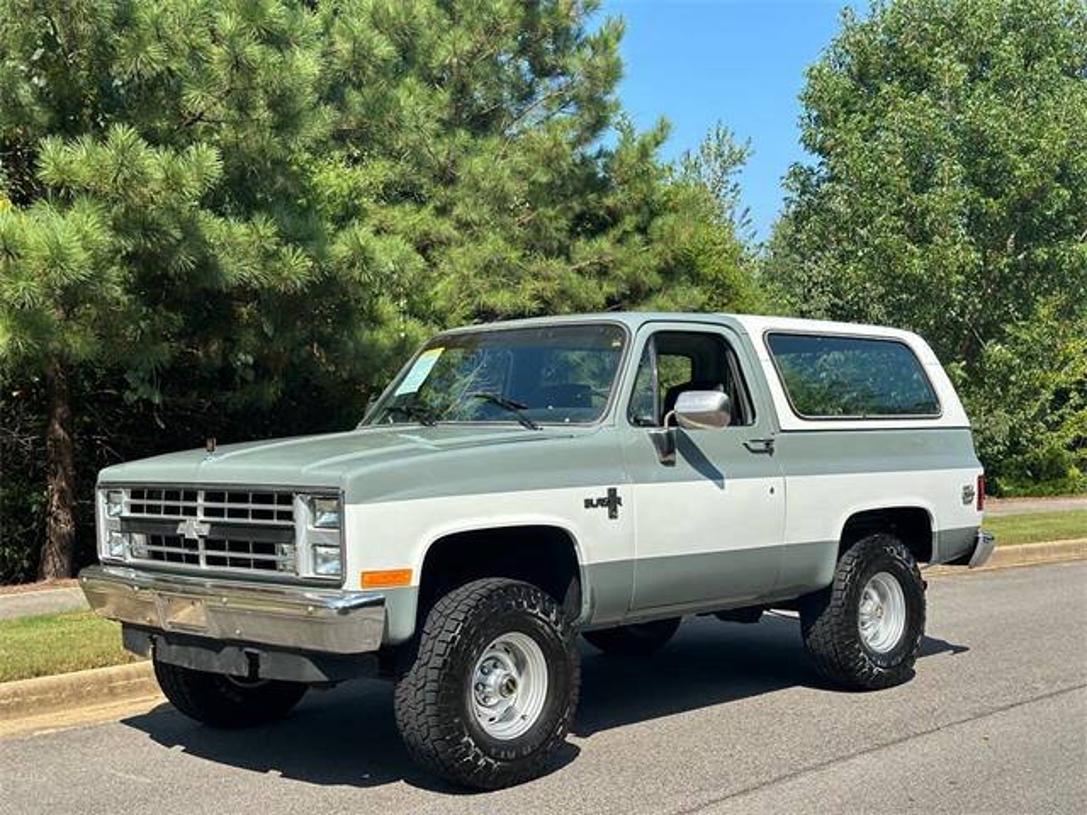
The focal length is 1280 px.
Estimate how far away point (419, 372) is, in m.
7.10
